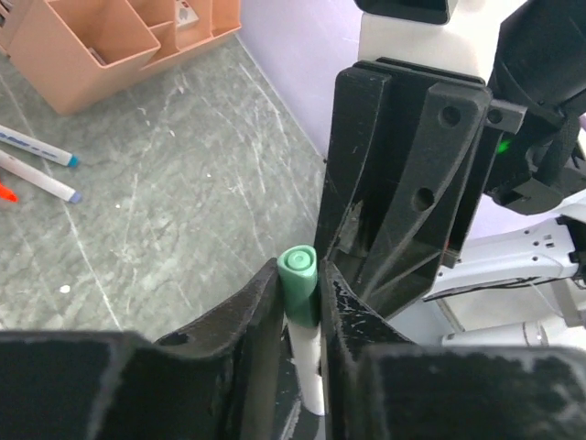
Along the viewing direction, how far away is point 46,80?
37.9 centimeters.

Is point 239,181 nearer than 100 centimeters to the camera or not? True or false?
True.

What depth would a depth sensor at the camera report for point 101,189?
40.6 centimeters.

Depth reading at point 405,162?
17.1 centimeters.

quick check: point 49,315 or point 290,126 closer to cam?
Point 49,315.

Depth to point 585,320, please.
75.0 centimeters.

